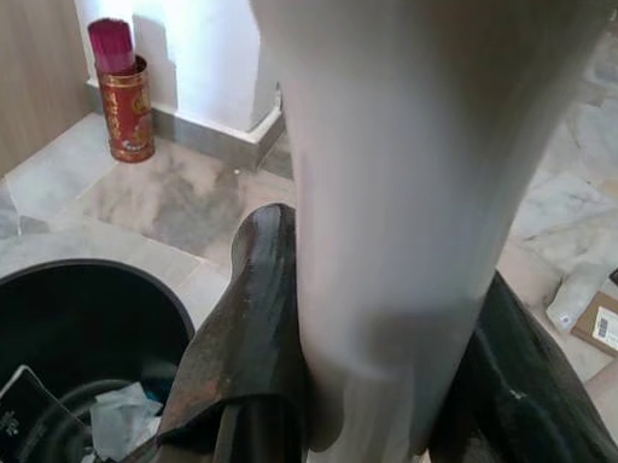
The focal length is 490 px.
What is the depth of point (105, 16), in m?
1.05
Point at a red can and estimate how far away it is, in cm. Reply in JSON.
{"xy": [124, 92], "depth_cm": 99.7}
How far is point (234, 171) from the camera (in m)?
1.18
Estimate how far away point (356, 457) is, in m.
0.07
